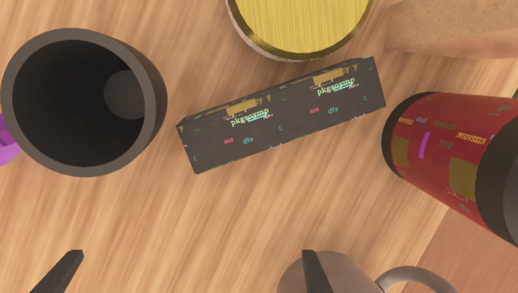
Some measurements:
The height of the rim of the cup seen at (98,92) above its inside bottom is 77 mm.
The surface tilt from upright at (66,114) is 7 deg.
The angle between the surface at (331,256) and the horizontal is 85 deg.
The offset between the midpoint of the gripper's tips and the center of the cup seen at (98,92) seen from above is 76 mm.
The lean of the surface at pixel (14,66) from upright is 90 deg.
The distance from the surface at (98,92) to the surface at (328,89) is 141 mm.
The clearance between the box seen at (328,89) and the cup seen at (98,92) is 7 mm.
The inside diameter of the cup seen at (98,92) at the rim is 54 mm.
